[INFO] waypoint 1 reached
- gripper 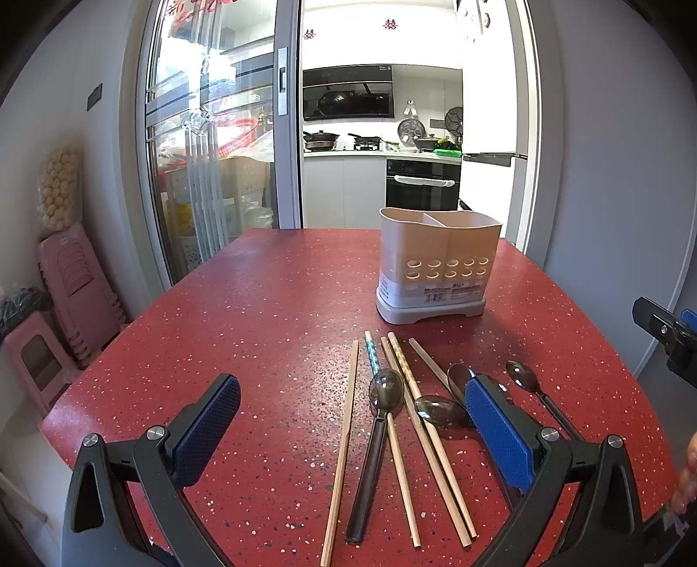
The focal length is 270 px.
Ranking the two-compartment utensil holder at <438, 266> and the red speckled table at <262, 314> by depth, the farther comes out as the red speckled table.
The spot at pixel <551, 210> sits 0.507 metres from the camera.
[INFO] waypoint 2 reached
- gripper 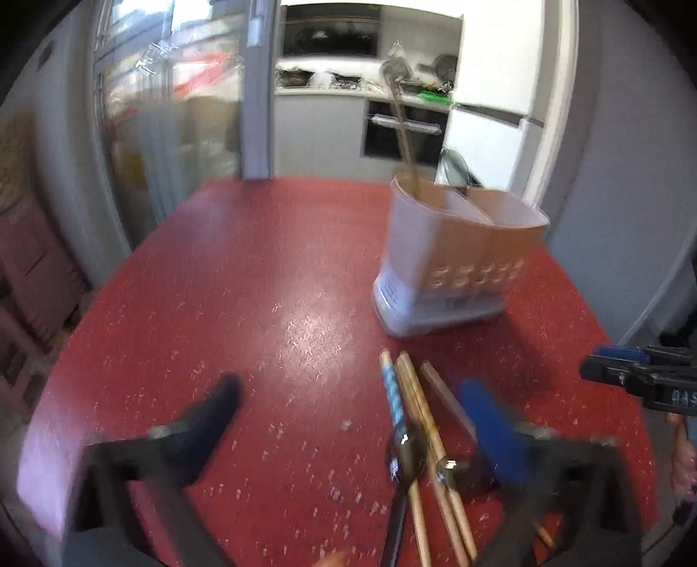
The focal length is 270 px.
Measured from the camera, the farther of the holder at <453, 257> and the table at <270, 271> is the table.
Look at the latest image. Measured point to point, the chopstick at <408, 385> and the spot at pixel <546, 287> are 0.322 metres apart.
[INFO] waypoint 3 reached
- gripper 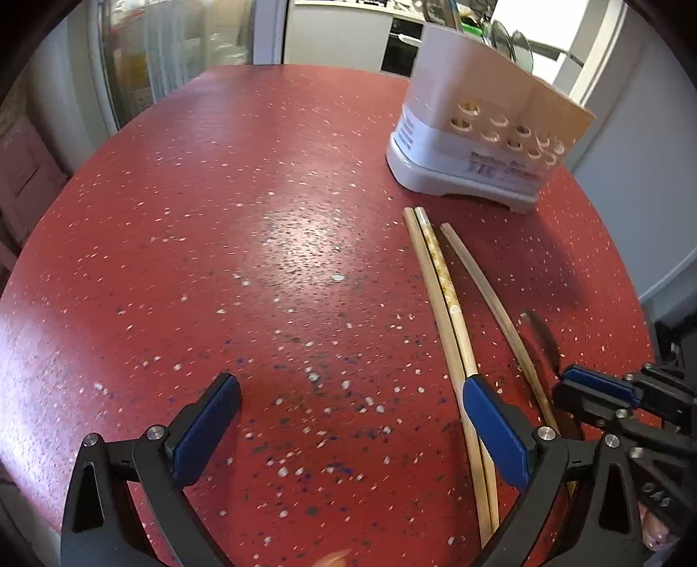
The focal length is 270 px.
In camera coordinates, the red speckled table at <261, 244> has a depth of 0.119 metres.
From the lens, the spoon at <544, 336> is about 0.119 metres away.
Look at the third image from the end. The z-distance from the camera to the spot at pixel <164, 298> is 0.407 metres.
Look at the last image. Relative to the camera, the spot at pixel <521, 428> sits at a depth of 0.061 metres.
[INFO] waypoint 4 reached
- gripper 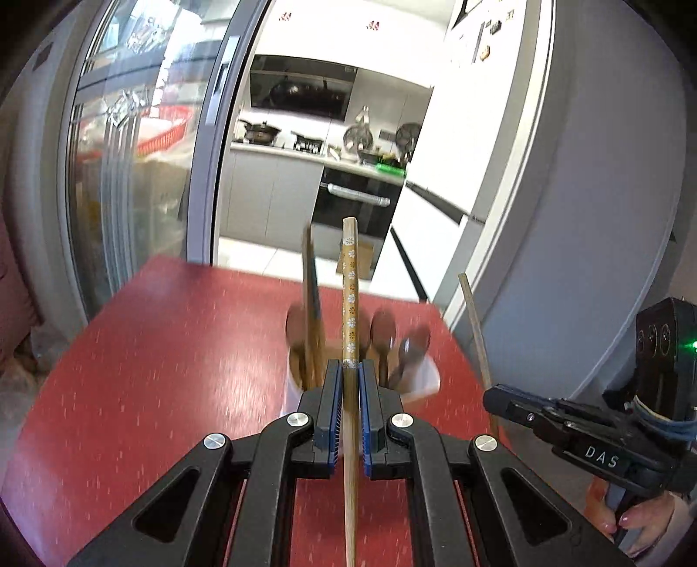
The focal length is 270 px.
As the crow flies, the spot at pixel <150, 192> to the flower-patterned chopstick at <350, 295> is 0.769 metres.
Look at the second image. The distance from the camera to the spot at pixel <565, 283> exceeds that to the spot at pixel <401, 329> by 0.110 metres.
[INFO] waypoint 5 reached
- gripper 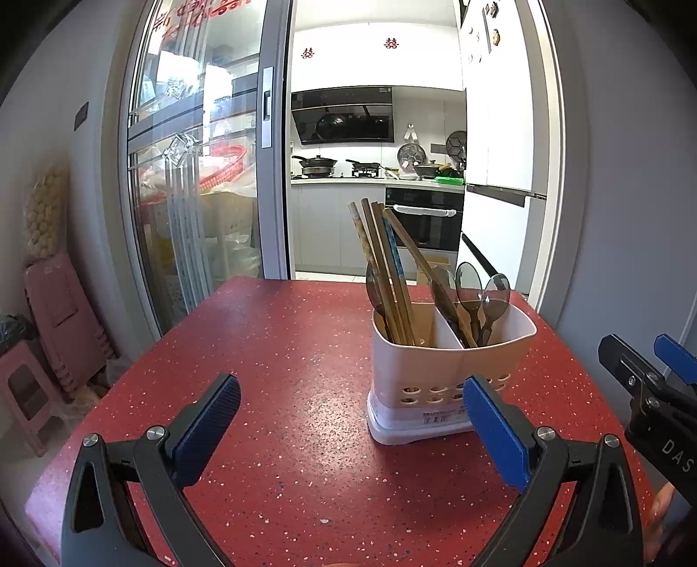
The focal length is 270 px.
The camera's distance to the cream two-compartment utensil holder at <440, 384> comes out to 0.212 metres.
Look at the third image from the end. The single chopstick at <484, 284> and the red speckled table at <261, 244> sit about 0.112 metres from each other.
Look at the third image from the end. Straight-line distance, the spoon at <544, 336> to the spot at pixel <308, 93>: 0.311 metres.
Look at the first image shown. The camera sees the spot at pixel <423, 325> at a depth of 0.334 metres.
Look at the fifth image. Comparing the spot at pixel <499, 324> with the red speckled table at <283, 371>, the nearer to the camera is the spot at pixel <499, 324>.
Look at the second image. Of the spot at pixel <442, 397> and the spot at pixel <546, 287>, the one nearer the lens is the spot at pixel <442, 397>.
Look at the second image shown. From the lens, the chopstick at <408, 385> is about 0.230 metres away.
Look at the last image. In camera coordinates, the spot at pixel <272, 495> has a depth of 0.190 metres.
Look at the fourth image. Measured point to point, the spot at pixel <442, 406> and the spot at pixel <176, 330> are 0.460 metres apart.
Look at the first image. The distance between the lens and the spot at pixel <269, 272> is 0.483 metres.
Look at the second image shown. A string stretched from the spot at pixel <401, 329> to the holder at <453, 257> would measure 0.095 metres.
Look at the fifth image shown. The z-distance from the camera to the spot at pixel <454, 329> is 0.248 metres.
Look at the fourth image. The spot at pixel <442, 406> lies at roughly 0.397 metres from the camera.
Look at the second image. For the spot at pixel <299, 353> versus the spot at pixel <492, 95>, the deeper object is the spot at pixel <492, 95>.
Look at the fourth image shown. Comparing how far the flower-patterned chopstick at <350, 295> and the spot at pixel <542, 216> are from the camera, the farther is the spot at pixel <542, 216>.
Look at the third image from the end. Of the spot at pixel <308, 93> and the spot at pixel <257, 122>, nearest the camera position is the spot at pixel <257, 122>.
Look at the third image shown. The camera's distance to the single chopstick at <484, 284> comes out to 0.126 metres.
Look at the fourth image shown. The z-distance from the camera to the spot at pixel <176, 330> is 0.381 metres.
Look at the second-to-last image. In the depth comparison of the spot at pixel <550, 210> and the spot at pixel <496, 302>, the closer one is the spot at pixel <550, 210>.
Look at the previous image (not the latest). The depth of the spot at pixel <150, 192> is 0.554 metres.
